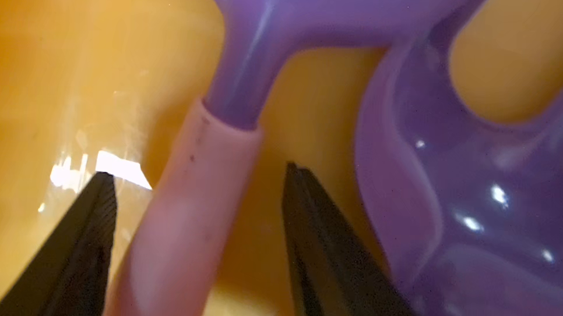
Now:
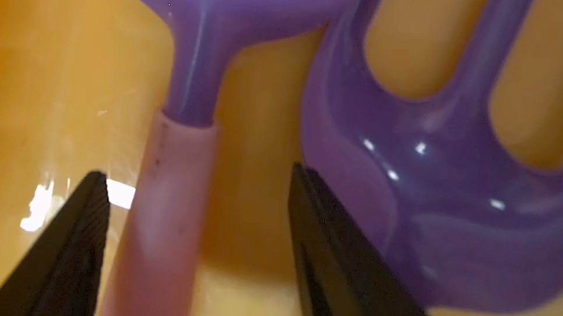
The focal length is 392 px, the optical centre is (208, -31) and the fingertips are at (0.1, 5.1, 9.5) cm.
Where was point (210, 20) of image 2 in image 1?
[275, 13]
